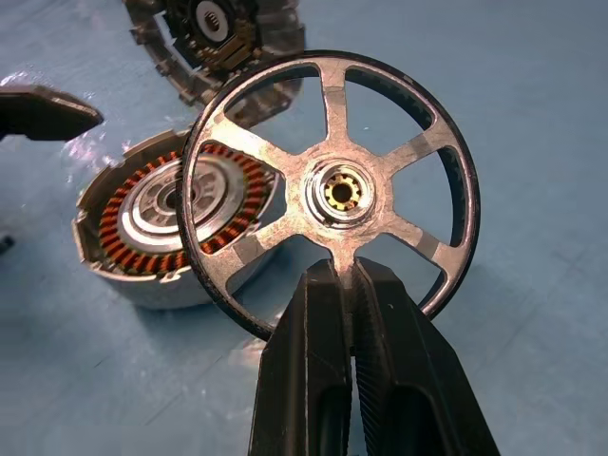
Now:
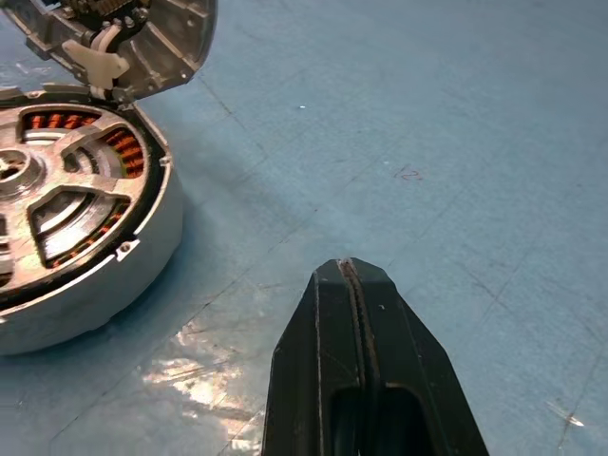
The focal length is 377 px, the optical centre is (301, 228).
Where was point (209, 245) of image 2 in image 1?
hidden
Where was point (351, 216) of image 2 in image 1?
[429, 202]
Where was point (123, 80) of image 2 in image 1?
[242, 113]
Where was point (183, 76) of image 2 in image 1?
[284, 104]
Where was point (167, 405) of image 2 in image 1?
hidden
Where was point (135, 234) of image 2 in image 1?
[257, 218]
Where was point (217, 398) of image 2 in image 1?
hidden
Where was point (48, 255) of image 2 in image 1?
[201, 237]
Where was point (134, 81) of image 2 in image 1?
[250, 113]
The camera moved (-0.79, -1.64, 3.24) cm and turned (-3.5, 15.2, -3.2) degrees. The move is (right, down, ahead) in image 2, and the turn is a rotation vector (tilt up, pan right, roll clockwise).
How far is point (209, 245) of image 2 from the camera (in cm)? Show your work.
In image 1: hidden, so can't triangulate
Depth by eye ≈ 14.4 cm
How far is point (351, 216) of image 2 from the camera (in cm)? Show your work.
In image 1: (429, 202)
Lens distortion: small
Corrected for the turn = (429, 202) rotated by (3.5, -15.2, 3.2) degrees = (327, 185)
Disparity in y = 185 − 216 = -31 px
Pixels from centre = 185 − 228 = -43 px
Depth = (focal length × move down − pixels from centre × move ahead) ÷ disparity = (377 × (-1.64) − (-43) × 3.24) ÷ (-31) = (-618.28 − (-139.32)) ÷ (-31) = -478.96 ÷ (-31) = 15.5 cm
